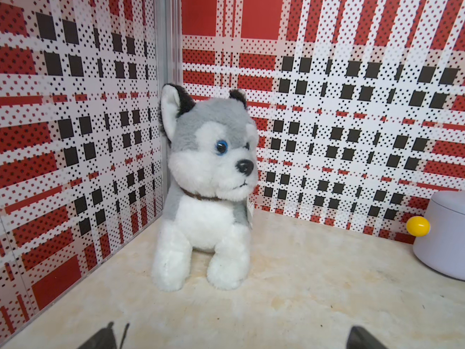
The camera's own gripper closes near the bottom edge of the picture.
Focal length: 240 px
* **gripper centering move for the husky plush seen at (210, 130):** Left: 1.9 cm / up: 4.1 cm.
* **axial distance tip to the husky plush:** 18.5 cm.
